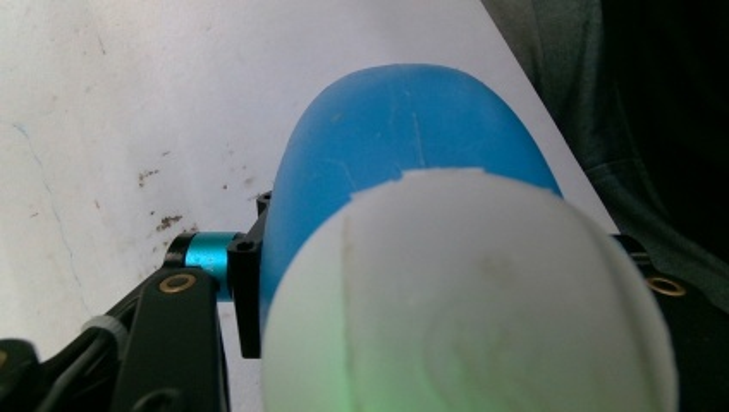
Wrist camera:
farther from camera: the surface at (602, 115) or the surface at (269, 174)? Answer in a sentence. Between the surface at (269, 174) and the surface at (602, 115), the one that lies farther from the camera is the surface at (602, 115).
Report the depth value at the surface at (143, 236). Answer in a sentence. In camera coordinates, the surface at (143, 236) has a depth of 22.8cm.
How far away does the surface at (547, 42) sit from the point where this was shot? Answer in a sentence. Measured from the camera, the surface at (547, 42) is 31.0cm away.
